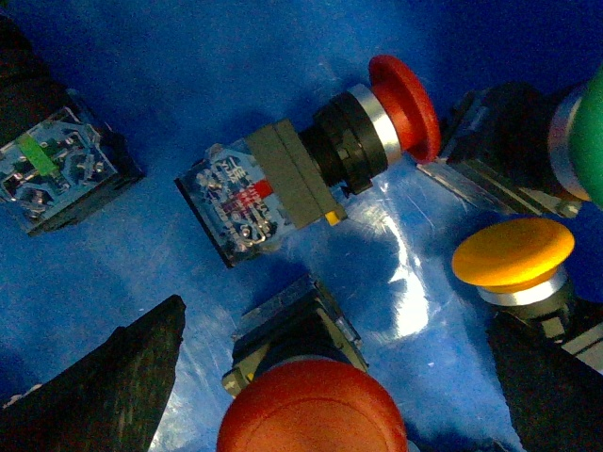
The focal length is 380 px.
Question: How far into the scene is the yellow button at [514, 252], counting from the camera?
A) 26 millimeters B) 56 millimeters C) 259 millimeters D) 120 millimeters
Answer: D) 120 millimeters

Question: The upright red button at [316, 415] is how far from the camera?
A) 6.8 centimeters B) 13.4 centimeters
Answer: A) 6.8 centimeters

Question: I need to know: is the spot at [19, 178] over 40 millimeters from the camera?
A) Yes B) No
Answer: A) Yes

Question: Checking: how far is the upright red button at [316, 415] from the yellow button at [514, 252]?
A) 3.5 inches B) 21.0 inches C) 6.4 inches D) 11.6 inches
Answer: A) 3.5 inches

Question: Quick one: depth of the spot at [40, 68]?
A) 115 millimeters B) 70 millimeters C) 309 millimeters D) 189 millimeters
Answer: A) 115 millimeters

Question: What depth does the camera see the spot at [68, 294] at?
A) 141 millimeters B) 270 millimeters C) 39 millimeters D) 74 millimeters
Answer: A) 141 millimeters

